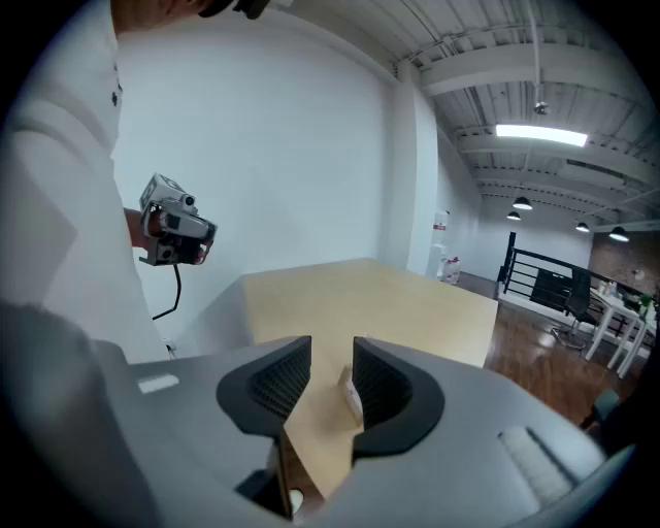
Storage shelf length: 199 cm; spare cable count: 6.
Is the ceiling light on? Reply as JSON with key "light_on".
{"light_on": true}
For this photo, is the point at 423,319 or the point near 350,393 closer to the camera? Reply in plain English.
That's the point near 350,393.
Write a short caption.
A gripper faces a bare-looking table in a bright, white-walled room.
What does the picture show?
A fisheye view past two black gripper jaws shows a pale wooden table against a white wall, with a person at the left and a large room with a wooden floor behind.
Estimate, in the real 3D scene, the distance from the point near 350,393 to the point at 451,246. (Unit: m) Reply in plain English.
It's about 3.92 meters.
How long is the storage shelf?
The storage shelf is 199 cm long.
Of the point at 393,187 and the point at 475,260, which lies nearer to the camera? Reply in plain English.
The point at 393,187, I think.
